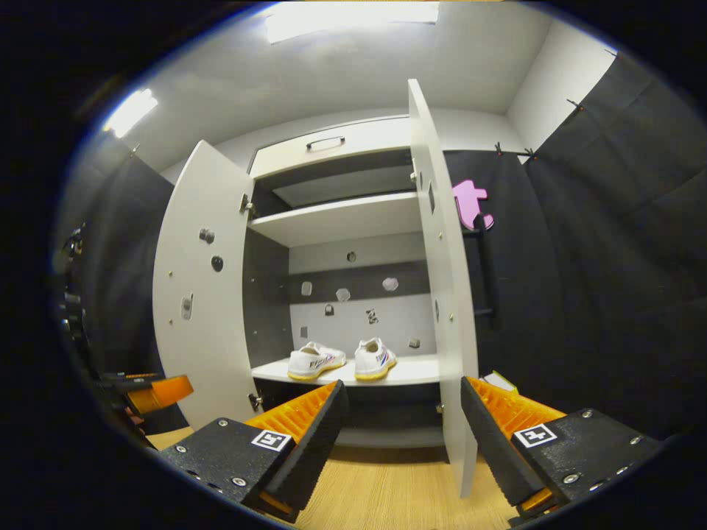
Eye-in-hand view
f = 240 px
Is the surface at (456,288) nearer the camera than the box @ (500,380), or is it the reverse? The surface at (456,288).
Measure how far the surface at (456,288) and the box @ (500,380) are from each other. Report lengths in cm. Around 52.4 cm.
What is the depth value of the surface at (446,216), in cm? I'd say 22.7 cm.
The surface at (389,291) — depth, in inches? Roughly 30.4 in from the viewpoint.
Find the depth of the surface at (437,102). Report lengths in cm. Close to 163.5 cm.
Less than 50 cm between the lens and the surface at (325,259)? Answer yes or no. no
